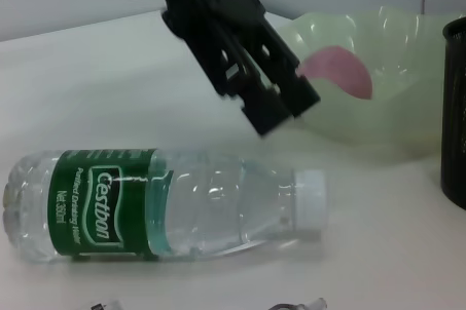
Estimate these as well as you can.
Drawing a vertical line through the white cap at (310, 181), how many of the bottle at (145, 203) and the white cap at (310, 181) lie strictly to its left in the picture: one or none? One.
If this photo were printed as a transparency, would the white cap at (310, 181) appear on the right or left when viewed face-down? Left.
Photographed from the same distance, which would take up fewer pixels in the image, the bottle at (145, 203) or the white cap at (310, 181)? The white cap.
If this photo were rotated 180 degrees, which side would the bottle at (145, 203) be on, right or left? Right.
